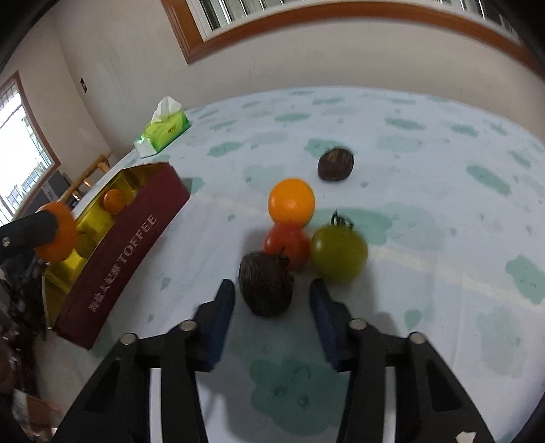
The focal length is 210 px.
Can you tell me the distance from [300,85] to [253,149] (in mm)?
576

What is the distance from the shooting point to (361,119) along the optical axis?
26.7 cm

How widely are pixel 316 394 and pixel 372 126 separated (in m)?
0.310

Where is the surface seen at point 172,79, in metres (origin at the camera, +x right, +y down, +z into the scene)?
(-0.553, -0.852, 0.847)

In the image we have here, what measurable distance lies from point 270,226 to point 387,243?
0.306ft

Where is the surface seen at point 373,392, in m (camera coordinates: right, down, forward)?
(0.030, 0.047, 0.043)

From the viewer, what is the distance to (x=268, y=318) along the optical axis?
0.405ft

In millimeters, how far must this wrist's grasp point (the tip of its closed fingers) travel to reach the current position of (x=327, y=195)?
98

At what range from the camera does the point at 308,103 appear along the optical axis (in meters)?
0.362

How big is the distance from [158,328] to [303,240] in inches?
5.11

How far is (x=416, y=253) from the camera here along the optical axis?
0.395 feet

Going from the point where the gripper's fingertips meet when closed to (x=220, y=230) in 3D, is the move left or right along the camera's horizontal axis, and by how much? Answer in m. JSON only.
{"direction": "left", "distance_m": 0.047}

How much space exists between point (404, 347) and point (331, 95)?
471 millimetres

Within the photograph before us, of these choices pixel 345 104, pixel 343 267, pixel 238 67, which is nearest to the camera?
pixel 343 267

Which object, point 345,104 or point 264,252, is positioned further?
point 345,104

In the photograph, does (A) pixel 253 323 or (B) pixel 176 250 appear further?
(B) pixel 176 250

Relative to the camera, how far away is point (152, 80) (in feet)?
2.940

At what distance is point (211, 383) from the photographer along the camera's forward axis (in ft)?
0.333

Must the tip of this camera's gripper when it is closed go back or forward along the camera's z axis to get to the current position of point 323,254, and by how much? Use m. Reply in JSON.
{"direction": "back", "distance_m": 0.019}

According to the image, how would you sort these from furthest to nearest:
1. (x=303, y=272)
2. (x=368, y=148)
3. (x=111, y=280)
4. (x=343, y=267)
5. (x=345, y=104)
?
1. (x=345, y=104)
2. (x=368, y=148)
3. (x=111, y=280)
4. (x=303, y=272)
5. (x=343, y=267)

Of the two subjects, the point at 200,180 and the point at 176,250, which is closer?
the point at 176,250

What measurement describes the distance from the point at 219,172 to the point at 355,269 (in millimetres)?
211

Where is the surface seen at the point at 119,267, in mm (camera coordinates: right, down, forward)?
(-151, 35, 167)

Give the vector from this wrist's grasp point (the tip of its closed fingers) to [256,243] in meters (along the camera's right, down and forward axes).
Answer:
(-0.013, -0.027, 0.036)

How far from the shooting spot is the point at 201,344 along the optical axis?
6.7cm

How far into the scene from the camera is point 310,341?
0.108 meters

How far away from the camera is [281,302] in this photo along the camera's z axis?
0.351ft
